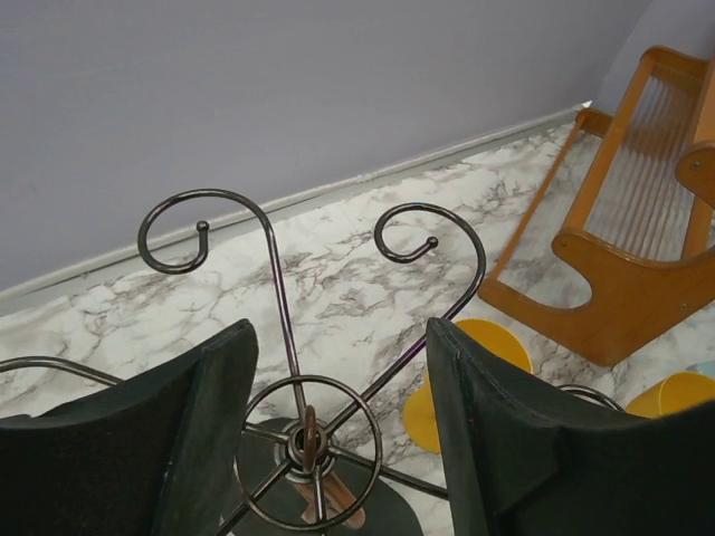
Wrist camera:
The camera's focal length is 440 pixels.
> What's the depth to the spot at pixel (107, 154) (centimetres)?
Estimated at 47.6 centimetres.
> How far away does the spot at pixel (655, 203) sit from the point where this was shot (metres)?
It's 0.731 metres away.
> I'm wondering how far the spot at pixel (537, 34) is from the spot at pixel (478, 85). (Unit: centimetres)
About 11.5 centimetres, straight-line.
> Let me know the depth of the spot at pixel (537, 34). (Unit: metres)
It's 0.675 metres away.
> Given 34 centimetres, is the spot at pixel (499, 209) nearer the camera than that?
No.
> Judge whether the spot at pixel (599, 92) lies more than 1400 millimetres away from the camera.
No.
